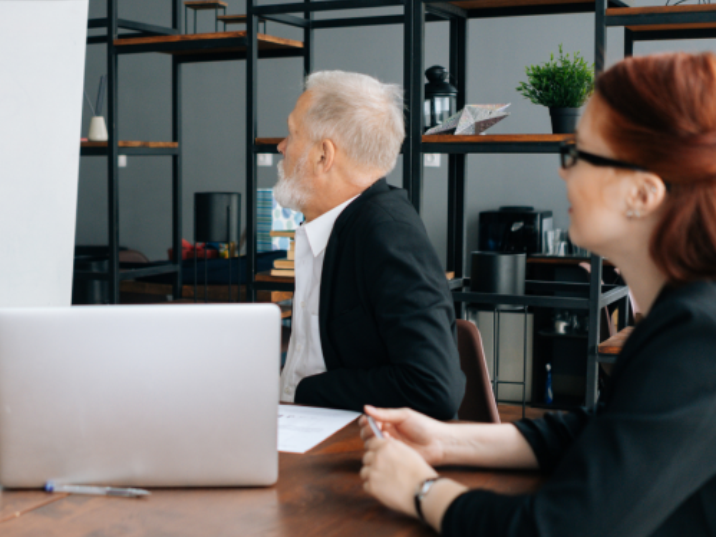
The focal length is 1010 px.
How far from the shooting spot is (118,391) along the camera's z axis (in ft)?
4.12

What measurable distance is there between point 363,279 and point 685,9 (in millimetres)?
1835

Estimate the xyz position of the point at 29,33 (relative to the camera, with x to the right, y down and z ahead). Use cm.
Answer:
(-86, -62, 257)

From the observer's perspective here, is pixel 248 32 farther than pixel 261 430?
Yes

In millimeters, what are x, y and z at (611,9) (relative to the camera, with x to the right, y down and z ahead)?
(800, -827, 3388)

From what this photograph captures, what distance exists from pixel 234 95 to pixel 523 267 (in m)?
4.02

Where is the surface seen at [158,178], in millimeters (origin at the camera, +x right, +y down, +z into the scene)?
(-1538, -695, 7680)

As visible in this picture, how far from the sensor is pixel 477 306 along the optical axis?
521 centimetres

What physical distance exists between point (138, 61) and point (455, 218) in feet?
15.1

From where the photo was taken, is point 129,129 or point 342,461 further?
point 129,129

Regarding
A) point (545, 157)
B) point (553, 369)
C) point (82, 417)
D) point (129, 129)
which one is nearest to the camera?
point (82, 417)

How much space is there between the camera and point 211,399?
1280 mm

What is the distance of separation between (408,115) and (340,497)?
2413 millimetres

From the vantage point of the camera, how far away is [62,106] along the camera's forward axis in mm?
2545

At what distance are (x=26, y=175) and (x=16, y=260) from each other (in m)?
0.22

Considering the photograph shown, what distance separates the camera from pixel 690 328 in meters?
1.07

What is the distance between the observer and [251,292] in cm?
372

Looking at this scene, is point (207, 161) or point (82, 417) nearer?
point (82, 417)

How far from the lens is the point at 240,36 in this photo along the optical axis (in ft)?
12.0

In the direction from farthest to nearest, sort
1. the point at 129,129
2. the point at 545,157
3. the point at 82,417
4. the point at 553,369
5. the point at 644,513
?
the point at 129,129 → the point at 545,157 → the point at 553,369 → the point at 82,417 → the point at 644,513

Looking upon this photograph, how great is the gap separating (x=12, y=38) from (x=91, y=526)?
1.77m

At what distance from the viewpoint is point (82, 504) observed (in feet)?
4.05

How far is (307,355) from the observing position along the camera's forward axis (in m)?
2.17
